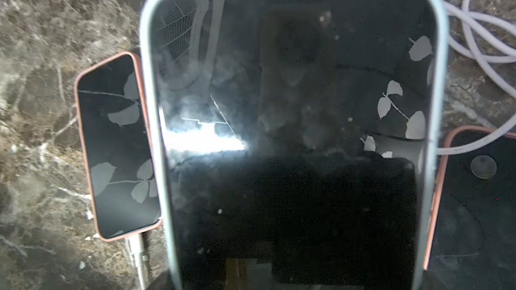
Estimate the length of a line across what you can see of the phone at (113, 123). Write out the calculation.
Actual size ≈ 15.2 cm
Edges: (104, 60), (129, 234)
Apparent size = √((129 − 104)² + (234 − 60)²) = 176 px
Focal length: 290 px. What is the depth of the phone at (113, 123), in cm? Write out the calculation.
Depth = focal length × actual size ÷ apparent size = 290 × 15.2 ÷ 176 = 25.0 cm
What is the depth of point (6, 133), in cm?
31.8
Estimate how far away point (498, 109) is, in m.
0.19
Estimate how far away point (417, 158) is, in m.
0.08
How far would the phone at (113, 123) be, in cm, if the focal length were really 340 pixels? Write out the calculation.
Depth = focal length × actual size ÷ apparent size = 340 × 15.2 ÷ 176 = 29.4 cm
